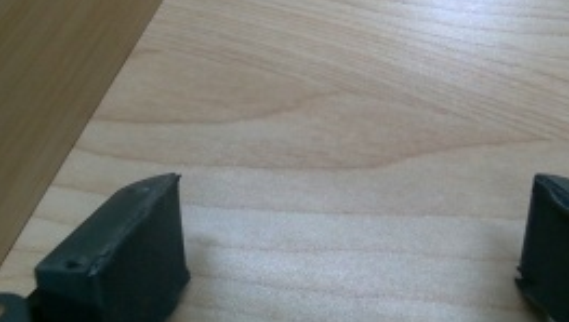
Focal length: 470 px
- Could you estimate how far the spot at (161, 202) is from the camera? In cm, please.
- Approx. 8 centimetres.
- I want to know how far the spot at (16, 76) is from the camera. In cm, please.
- Approx. 10 centimetres.
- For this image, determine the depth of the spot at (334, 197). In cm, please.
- Approx. 11 centimetres.
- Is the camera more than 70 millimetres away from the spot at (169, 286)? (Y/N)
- Y.
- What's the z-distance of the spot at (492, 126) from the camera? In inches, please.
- Approx. 5 inches.
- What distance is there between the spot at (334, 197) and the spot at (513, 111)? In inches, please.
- Approx. 2 inches.
